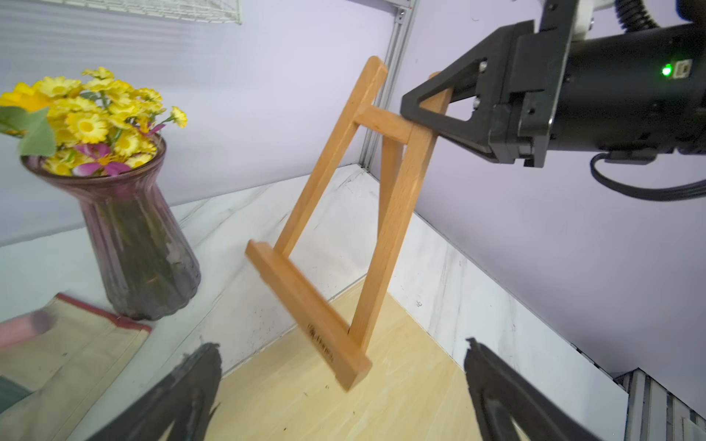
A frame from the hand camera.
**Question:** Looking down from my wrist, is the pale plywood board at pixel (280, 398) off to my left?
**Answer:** Yes.

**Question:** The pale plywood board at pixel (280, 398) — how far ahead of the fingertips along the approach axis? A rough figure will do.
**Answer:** 0.11 metres.

